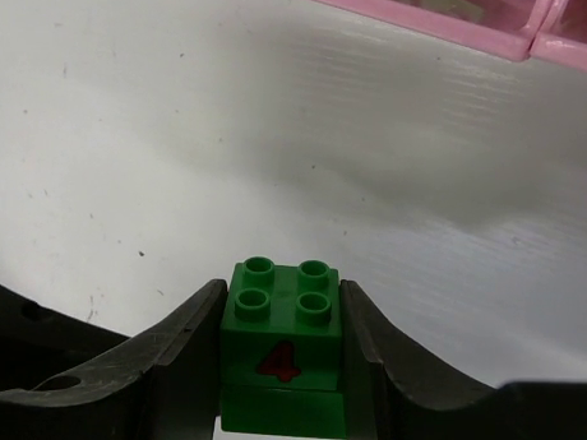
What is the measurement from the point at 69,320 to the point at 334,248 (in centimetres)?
11.7

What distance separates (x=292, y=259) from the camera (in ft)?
0.82

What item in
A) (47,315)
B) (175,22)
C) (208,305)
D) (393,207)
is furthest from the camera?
(175,22)

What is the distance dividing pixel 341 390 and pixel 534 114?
0.11m

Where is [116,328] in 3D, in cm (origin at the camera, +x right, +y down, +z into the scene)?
(-13.9, 8.5, 39.4)

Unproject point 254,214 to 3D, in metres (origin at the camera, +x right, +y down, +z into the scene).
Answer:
(-0.019, -0.003, 0.252)

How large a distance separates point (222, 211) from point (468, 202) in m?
0.13

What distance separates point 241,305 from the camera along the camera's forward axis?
0.413ft

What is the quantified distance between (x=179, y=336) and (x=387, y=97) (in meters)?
0.12

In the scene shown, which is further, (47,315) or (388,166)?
(388,166)

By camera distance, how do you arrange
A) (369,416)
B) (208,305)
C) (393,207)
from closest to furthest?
(369,416) → (208,305) → (393,207)

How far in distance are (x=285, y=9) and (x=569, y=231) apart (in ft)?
0.43

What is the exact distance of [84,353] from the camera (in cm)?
15.5

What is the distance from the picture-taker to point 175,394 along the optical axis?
0.09 metres

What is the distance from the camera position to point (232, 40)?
0.707 ft

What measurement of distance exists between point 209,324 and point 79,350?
6.2cm

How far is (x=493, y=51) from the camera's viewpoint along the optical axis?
0.295 ft

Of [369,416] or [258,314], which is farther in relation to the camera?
[258,314]

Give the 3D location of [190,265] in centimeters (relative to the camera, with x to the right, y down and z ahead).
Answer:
(-6.2, 2.8, 30.2)

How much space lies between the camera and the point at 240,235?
10.43 inches

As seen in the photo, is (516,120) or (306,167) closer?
(516,120)

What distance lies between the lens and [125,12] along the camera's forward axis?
0.24 metres

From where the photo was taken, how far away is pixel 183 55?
236mm
